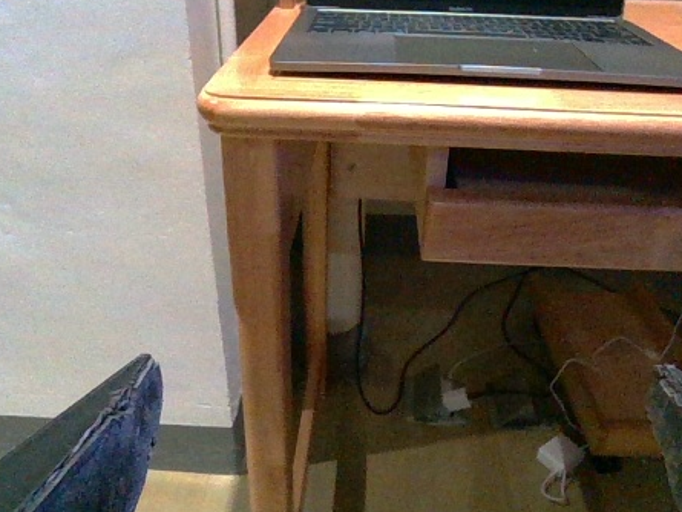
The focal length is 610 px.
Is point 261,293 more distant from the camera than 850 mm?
no

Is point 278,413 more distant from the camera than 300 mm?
yes

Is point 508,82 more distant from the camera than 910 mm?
no

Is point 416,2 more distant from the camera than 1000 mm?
no

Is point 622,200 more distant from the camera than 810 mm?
no

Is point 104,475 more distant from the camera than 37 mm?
yes

